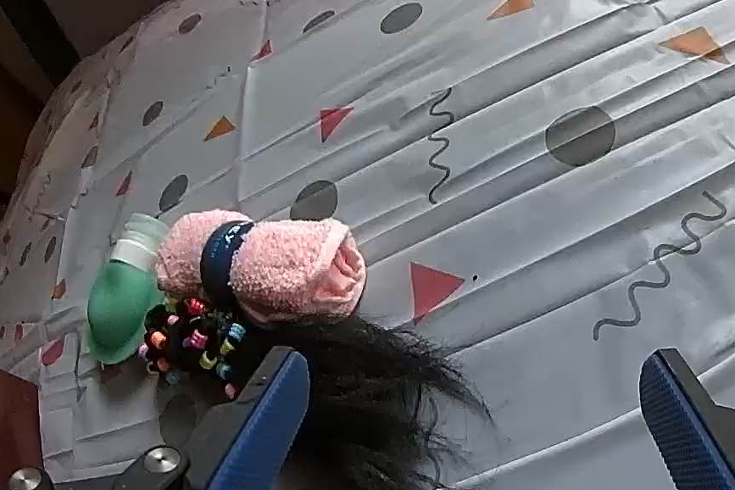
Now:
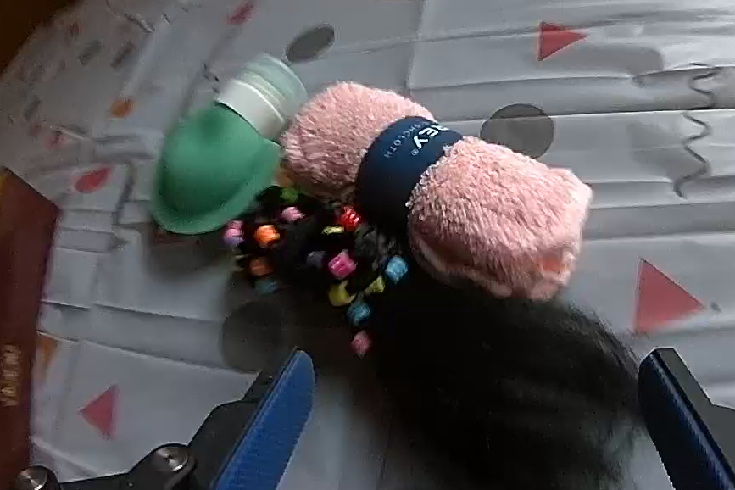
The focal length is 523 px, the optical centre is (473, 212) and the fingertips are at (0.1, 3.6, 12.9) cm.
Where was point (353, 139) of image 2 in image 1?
[192, 253]
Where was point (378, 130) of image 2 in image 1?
[205, 240]
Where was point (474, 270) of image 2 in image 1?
[278, 312]
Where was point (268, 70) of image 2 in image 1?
[139, 224]
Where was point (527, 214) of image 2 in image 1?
[296, 260]
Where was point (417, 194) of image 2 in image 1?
[232, 274]
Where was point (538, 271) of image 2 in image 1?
[315, 297]
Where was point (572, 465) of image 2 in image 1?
[393, 435]
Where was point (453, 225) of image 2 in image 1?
[255, 286]
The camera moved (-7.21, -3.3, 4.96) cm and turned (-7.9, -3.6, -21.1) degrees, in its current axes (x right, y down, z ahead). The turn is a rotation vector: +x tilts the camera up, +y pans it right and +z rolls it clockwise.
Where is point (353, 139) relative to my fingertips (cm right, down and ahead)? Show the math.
Match in image 1: (192, 253)
Lens distortion: too large to triangulate
Depth ≈ 18.5 cm
Right of the camera ≈ -4.4 cm
Down from the camera ≈ -2.6 cm
Offset = (right, down, depth) - fingertips = (-4.4, -2.6, 18.5) - (0.1, 3.6, 12.9) = (-4.5, -6.2, 5.6) cm
Between the fingers? no
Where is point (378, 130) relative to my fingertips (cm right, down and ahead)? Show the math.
Match in image 1: (205, 240)
Lens distortion: too large to triangulate
Depth ≈ 18.3 cm
Right of the camera = (x - centre x) · depth / focal length = (378 - 473) · 18.3 / 523 = -3.3 cm
Down from the camera = (y - centre y) · depth / focal length = (130 - 212) · 18.3 / 523 = -2.9 cm
Offset = (right, down, depth) - fingertips = (-3.3, -2.9, 18.3) - (0.1, 3.6, 12.9) = (-3.4, -6.5, 5.4) cm
Between the fingers? no
